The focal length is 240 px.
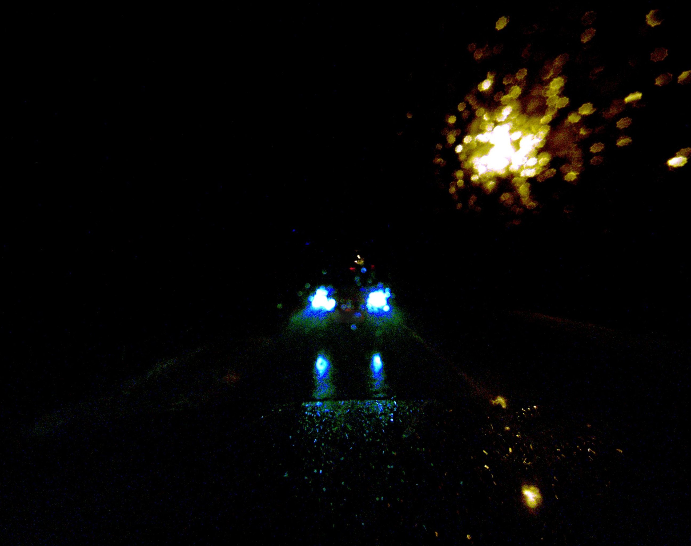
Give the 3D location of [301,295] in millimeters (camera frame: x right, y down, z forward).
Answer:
(-3302, 1452, 17768)

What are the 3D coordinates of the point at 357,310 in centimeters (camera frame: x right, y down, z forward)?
(25, 85, 597)

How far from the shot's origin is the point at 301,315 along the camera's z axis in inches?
385

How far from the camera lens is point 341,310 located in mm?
5937

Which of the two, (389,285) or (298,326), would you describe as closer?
(298,326)

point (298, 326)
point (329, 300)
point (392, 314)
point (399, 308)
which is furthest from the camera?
point (399, 308)

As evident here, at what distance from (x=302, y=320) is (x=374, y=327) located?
367 centimetres

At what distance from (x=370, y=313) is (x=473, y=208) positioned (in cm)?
1087

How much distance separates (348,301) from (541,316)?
23.8 ft

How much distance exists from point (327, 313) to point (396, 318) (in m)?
3.60

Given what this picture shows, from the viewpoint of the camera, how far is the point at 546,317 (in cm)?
852

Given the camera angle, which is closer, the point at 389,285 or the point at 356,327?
the point at 356,327

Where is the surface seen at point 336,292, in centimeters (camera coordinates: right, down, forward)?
(-30, 48, 678)

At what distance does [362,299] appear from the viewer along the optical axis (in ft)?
20.4

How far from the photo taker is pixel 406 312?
984 centimetres

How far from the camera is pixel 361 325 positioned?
19.4ft

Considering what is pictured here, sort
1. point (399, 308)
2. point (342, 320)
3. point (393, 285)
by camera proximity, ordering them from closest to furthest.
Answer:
1. point (342, 320)
2. point (399, 308)
3. point (393, 285)

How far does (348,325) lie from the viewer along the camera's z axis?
229 inches

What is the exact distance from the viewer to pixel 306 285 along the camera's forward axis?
94.8 ft

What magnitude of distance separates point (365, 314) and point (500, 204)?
9.94m

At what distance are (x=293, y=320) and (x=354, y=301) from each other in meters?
3.49

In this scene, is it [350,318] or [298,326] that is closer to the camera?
[350,318]

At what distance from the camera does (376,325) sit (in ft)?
19.6
